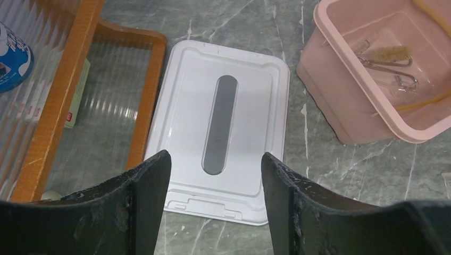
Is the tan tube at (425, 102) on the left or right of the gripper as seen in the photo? right
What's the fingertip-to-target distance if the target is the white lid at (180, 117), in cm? 23
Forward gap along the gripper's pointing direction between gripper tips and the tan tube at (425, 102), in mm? 207
